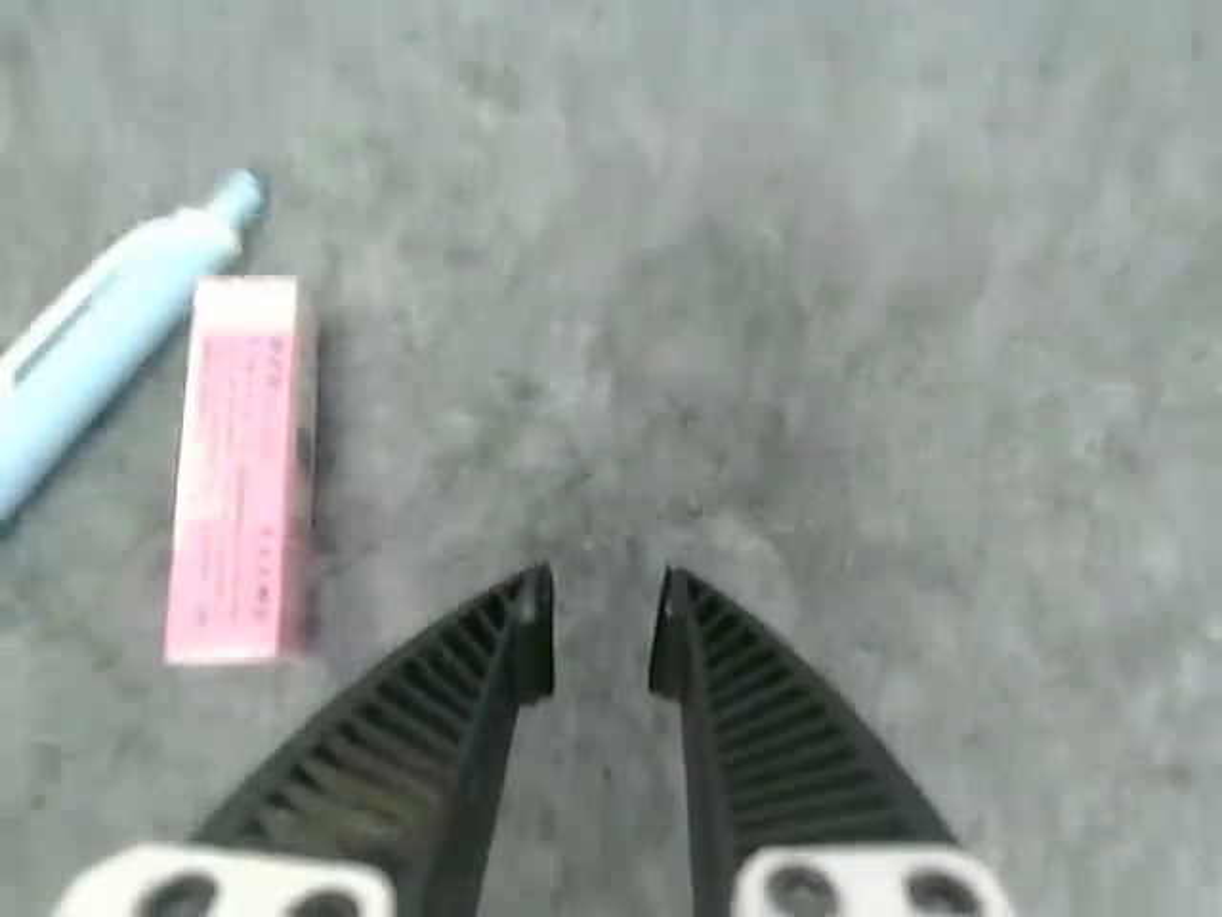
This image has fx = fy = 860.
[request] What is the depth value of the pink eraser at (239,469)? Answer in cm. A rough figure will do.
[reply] approximately 13 cm
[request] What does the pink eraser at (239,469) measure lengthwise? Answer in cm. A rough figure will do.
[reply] approximately 6 cm
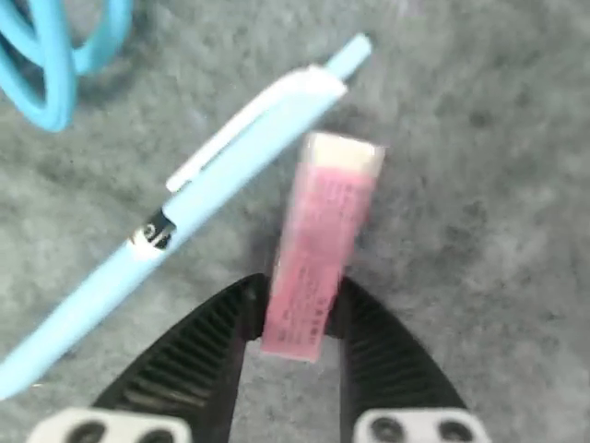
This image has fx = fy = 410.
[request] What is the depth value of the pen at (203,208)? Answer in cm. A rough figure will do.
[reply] approximately 11 cm
